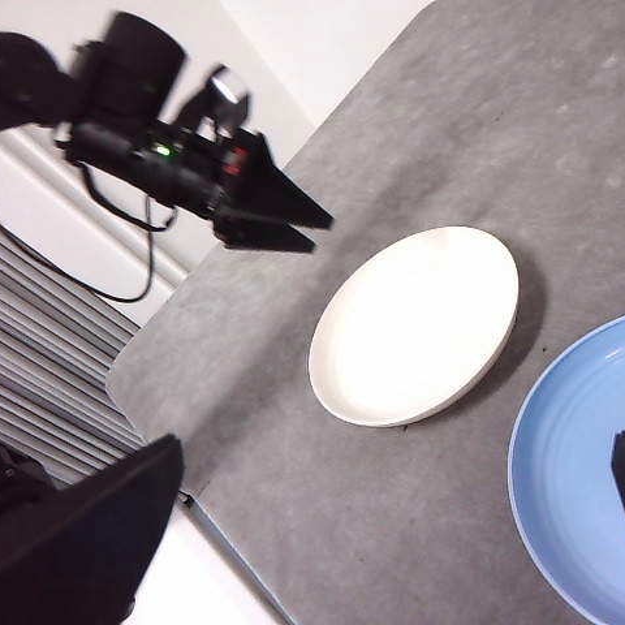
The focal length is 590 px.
I need the approach-axis distance from the fingertips to the white plate located at (419, 322). Reply in plain English.
Still 364 millimeters.
Lateral offset, tool tip to the white plate located at (419, 322)? Reply in plain English.
It's 19 millimeters to the right.
